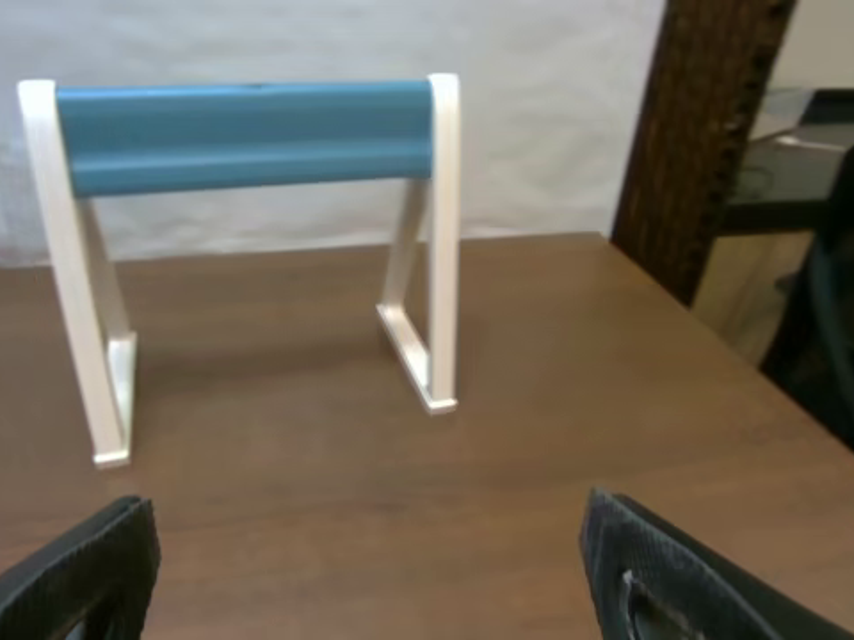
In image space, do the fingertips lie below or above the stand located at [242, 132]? below
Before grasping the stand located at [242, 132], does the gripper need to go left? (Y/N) Y
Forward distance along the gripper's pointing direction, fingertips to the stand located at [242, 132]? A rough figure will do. about 14 in
